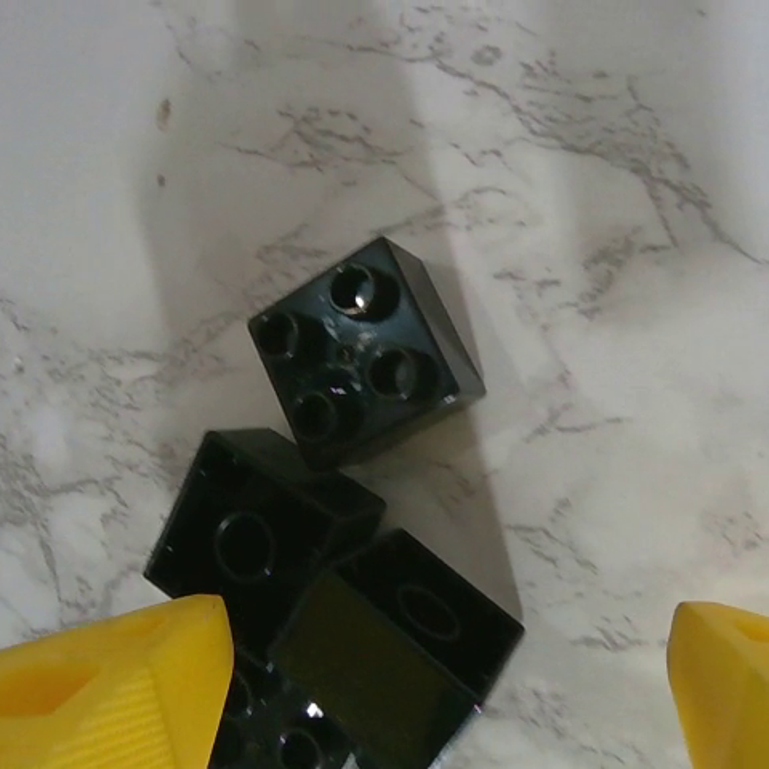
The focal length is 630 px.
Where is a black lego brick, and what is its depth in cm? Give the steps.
Location: (391, 641)
Edges: (310, 586), (471, 715)
Span in pixels = √((471 - 310)² + (715 - 586)²) = 206 px
Physical span ≈ 3.0 cm
Depth = focal length × physical span / span in pixels = 630 × 3.0 / 206 = 9.2 cm
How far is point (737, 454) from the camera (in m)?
0.108
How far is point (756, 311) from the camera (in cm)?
10.8
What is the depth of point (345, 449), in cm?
10.9
